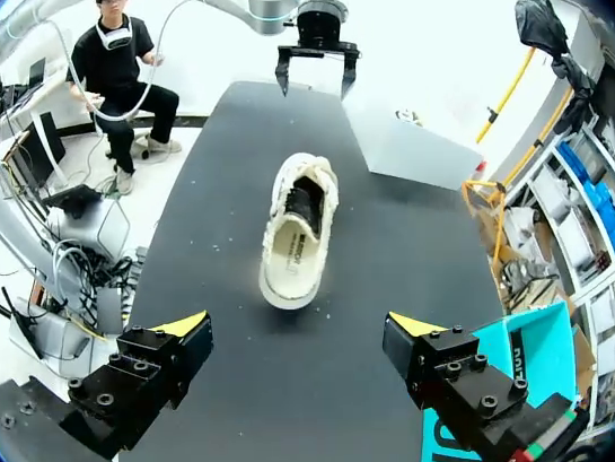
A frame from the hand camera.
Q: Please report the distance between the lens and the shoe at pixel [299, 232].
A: About 30.2cm.
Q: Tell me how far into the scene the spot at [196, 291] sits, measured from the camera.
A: Its depth is about 27.7cm.
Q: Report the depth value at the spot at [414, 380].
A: It's roughly 7.2cm from the lens.
